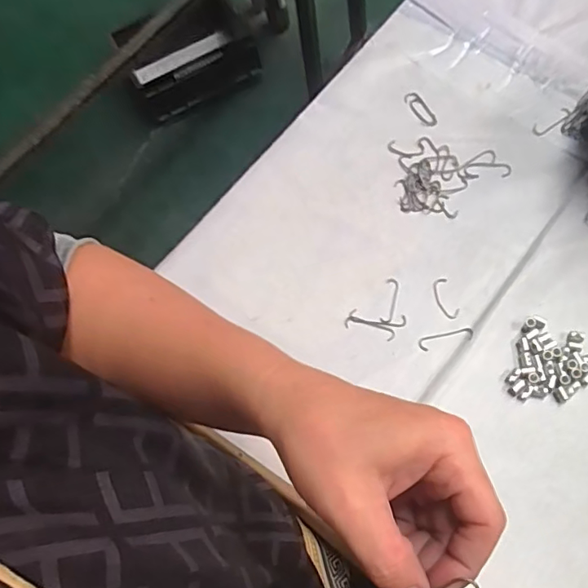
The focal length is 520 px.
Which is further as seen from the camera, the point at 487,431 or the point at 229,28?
the point at 229,28

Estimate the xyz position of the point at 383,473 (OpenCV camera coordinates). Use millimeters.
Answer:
(35, 70, 190)

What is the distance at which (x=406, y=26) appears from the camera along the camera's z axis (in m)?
0.572

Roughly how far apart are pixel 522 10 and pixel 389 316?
37.2 centimetres

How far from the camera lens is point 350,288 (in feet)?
1.473

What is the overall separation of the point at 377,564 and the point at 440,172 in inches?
15.30

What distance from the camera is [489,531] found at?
0.601ft

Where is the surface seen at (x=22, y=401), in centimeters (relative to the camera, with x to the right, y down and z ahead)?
(-10.0, 4.4, 21.8)

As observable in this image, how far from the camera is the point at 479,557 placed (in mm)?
184

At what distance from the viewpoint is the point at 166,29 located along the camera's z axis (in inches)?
53.27

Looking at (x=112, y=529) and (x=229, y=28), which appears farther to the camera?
(x=229, y=28)

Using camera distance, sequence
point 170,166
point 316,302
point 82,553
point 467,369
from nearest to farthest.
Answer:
point 82,553, point 467,369, point 316,302, point 170,166

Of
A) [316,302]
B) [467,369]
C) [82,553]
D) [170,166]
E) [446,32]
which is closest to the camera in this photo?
[82,553]

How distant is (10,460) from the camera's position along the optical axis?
215 millimetres

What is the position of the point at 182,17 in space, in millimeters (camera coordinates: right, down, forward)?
(-221, -591, 1380)

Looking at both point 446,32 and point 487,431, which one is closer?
point 487,431

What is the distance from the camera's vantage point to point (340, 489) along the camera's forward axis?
0.184m

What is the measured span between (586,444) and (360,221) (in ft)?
0.888

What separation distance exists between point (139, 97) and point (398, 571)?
1620 millimetres

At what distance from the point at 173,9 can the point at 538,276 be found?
116.2 centimetres

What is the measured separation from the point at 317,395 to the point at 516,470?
235 millimetres

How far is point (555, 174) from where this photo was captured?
471 millimetres

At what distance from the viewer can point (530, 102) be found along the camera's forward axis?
0.511 m
